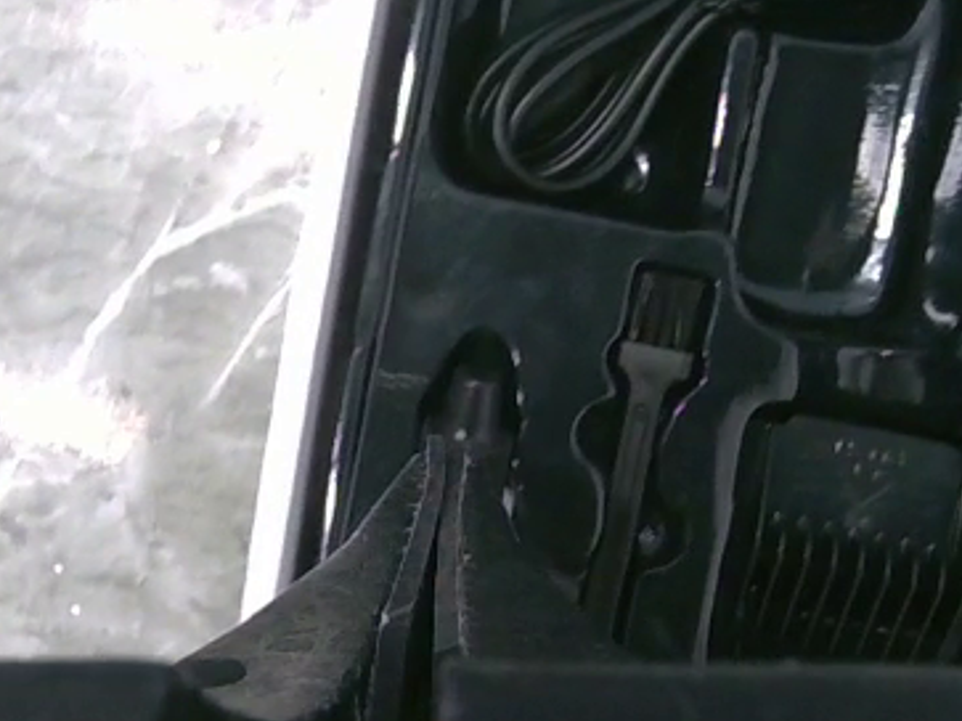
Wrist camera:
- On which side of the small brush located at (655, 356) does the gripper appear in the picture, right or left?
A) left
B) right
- A)
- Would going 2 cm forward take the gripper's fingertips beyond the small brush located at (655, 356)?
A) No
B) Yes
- A)
